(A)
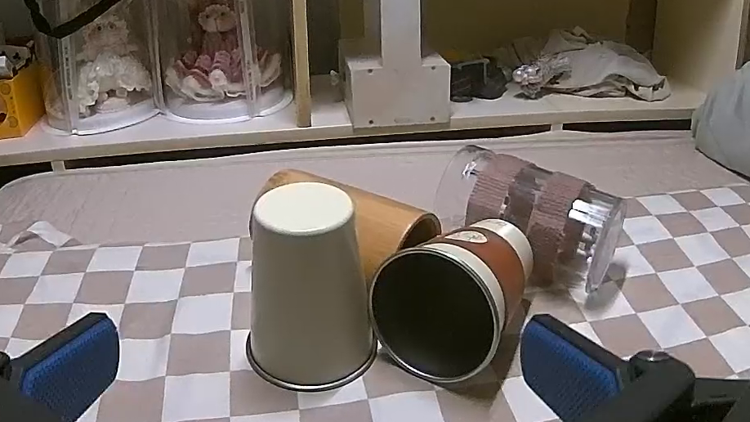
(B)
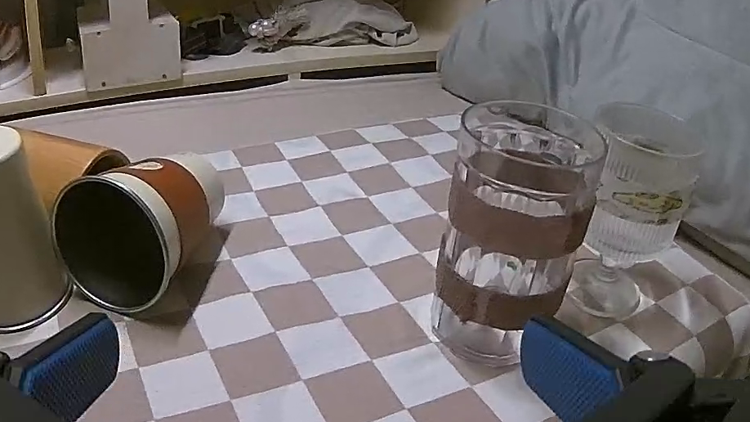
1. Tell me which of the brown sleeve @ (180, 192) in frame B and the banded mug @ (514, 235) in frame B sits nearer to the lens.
The banded mug.
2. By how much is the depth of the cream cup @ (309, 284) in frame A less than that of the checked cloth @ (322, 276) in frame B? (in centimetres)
6.1 centimeters.
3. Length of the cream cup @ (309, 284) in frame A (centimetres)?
12.4 centimeters.
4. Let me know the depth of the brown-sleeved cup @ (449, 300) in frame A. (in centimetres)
35.0 centimeters.
